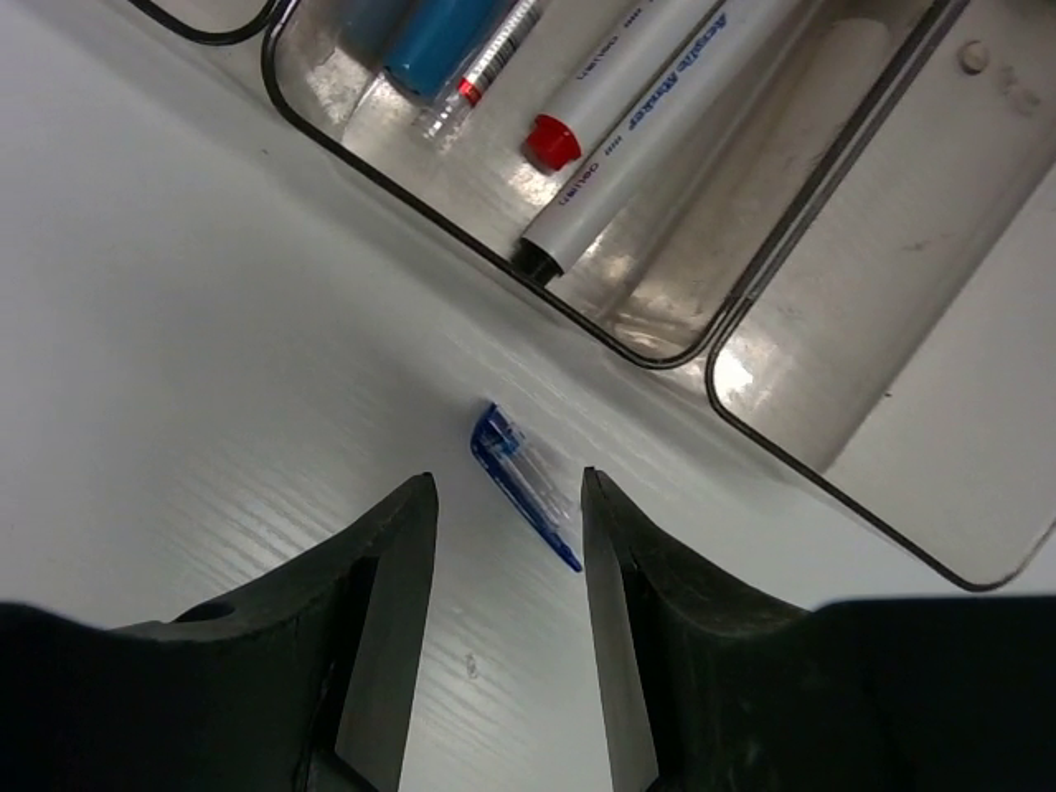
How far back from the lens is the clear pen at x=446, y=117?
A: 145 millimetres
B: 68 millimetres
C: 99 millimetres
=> A: 145 millimetres
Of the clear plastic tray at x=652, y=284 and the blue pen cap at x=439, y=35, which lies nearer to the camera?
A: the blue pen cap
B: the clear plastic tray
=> A: the blue pen cap
